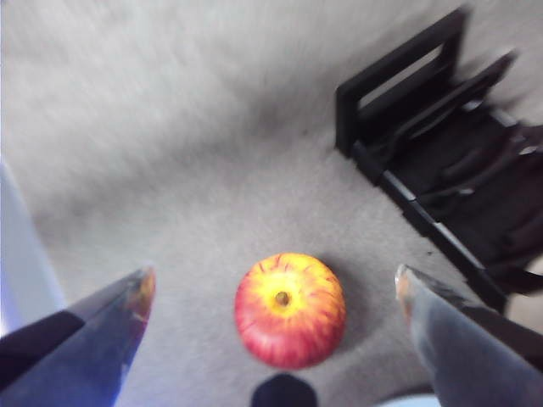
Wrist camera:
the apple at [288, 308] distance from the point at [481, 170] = 0.177 metres
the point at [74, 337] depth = 0.073 metres
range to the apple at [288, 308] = 0.221 metres
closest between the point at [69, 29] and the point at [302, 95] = The point at [302, 95]
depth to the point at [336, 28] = 0.383 metres
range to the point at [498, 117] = 0.310 metres
